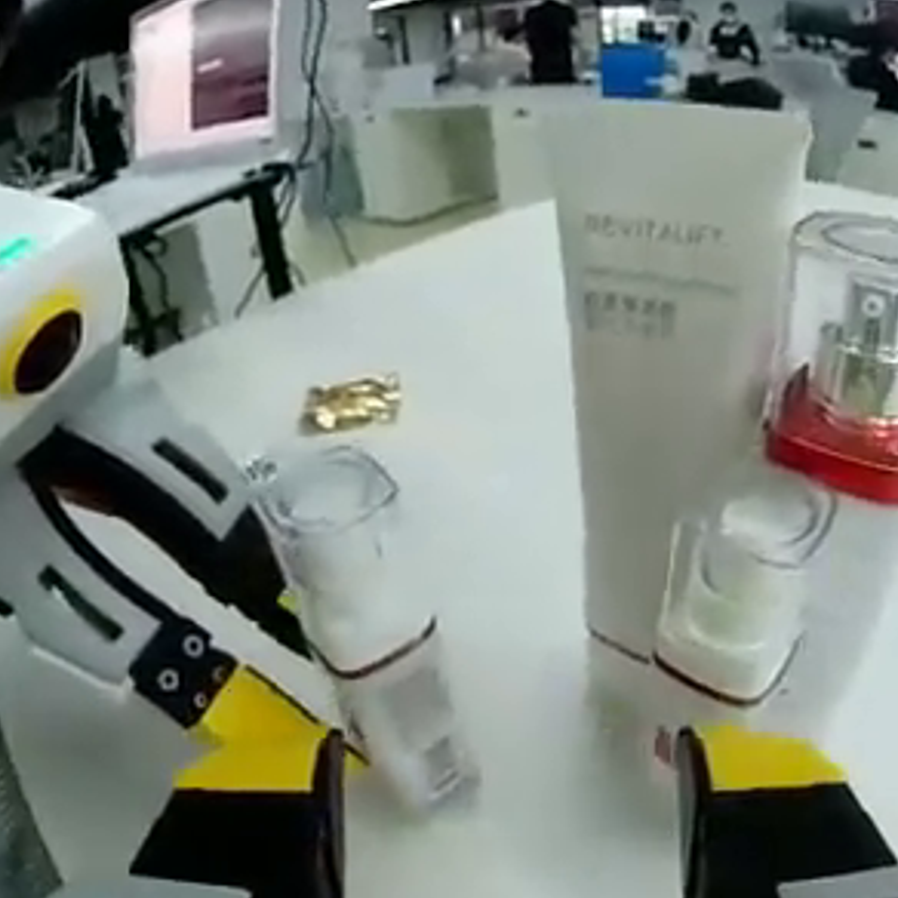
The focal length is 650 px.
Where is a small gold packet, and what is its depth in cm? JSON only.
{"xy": [370, 398], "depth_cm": 42.0}
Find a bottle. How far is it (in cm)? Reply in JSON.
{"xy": [327, 502], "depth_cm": 12.4}
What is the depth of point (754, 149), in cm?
11.0
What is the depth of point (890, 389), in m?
0.111
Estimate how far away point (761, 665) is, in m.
0.119
